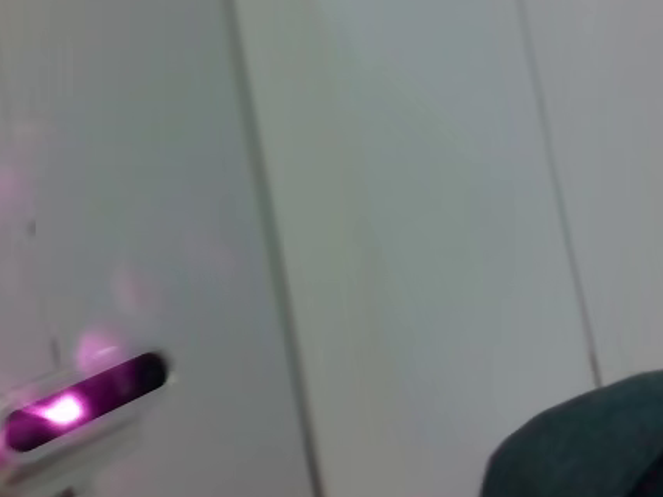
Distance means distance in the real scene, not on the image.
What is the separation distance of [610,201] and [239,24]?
859mm

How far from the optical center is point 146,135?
4.745ft

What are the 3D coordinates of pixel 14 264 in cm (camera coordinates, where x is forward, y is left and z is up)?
(140.3, 47.7, -2.5)

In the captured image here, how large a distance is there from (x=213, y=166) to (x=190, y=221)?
9.4 cm

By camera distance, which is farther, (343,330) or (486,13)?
(343,330)

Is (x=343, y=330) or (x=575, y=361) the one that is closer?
(x=575, y=361)

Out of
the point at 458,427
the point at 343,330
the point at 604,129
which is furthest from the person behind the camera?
the point at 343,330

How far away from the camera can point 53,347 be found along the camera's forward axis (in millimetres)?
1424

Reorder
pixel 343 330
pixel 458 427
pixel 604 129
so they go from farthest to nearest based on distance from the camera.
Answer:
1. pixel 343 330
2. pixel 458 427
3. pixel 604 129

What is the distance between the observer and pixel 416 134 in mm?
973

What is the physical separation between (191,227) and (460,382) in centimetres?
61.8

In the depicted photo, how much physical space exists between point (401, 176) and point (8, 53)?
69.9 cm

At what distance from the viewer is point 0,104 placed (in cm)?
138.9

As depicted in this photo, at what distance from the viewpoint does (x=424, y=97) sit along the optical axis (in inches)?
37.13

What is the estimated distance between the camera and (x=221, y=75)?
4.826 feet

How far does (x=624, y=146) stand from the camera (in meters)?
0.690

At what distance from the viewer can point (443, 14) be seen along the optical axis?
880 millimetres

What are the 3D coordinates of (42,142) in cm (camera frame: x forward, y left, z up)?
(140.6, 43.7, 16.1)

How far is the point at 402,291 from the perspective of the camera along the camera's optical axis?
108.1 centimetres

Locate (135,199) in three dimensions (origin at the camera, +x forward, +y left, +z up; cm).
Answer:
(144.5, 30.3, 7.6)

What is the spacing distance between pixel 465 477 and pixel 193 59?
0.784 metres

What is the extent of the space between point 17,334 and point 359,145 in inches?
25.23

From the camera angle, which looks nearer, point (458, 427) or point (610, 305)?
point (610, 305)
